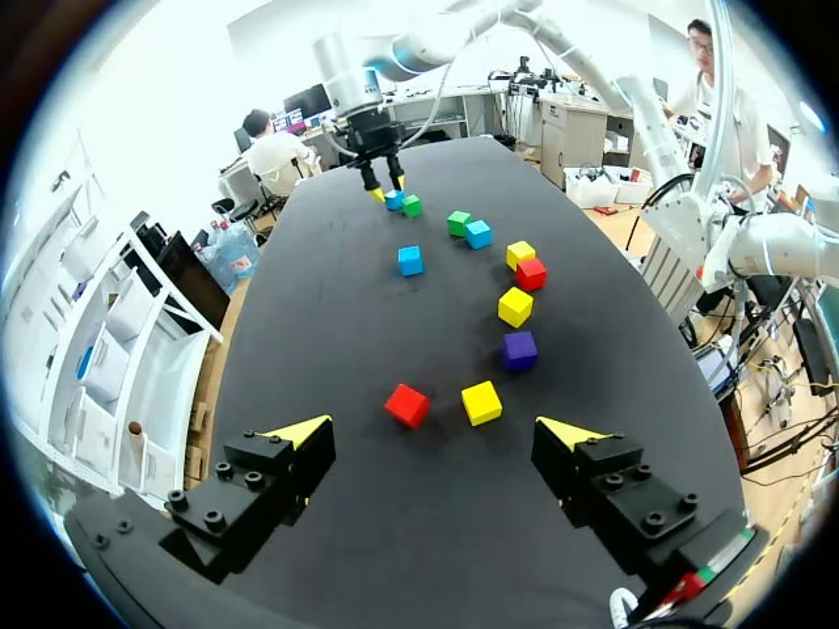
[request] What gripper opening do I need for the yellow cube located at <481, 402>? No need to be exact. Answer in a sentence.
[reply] The breadth of the yellow cube located at <481, 402> is about 32 mm.
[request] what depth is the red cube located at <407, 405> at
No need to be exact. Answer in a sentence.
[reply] The camera's distance to the red cube located at <407, 405> comes out to 255 mm.
